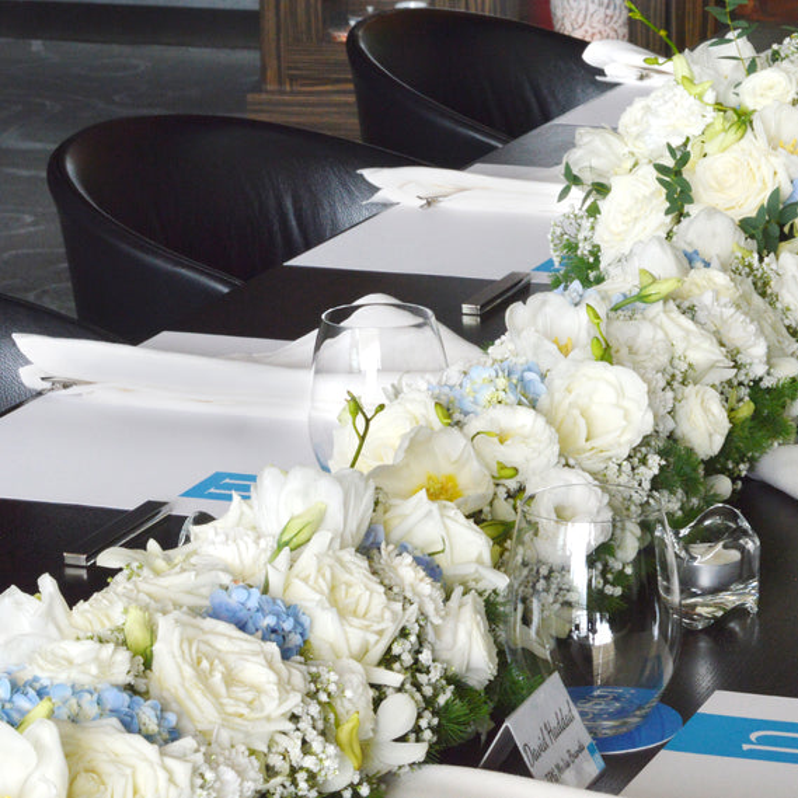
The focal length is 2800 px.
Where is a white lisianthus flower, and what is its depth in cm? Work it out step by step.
Position in the image: (222, 682)
Endpoints: (152, 645), (292, 724)
Size in pixels = √((292 - 152)² + (724 - 645)²) = 161 px
Physical size ≈ 7.2 cm
Distance from the camera = focal length · physical size / size in pixels = 2800 · 7.2 / 161 = 125.2 cm
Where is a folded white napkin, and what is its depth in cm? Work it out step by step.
Position in the image: (190, 370)
Endpoints: (21, 375), (480, 358)
Size in pixels = √((480 - 21)² + (375 - 358)²) = 459 px
Physical size ≈ 33.3 cm
Distance from the camera = focal length · physical size / size in pixels = 2800 · 33.3 / 459 = 203.1 cm
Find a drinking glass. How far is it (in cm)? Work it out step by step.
Position in the image: (596, 599)
Endpoints: (574, 484), (619, 731)
Size in pixels = √((619 - 574)² + (731 - 484)²) = 251 px
Physical size ≈ 12.4 cm
Distance from the camera = focal length · physical size / size in pixels = 2800 · 12.4 / 251 = 138.3 cm
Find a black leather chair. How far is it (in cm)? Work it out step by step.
Position in the image: (195, 211)
Endpoints: (63, 244), (422, 163)
Size in pixels = √((422 - 63)² + (244 - 163)²) = 368 px
Physical size ≈ 39.2 cm
Distance from the camera = focal length · physical size / size in pixels = 2800 · 39.2 / 368 = 298.3 cm
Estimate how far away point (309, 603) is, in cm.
131.6
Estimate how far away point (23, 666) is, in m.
1.245
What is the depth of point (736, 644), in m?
1.605
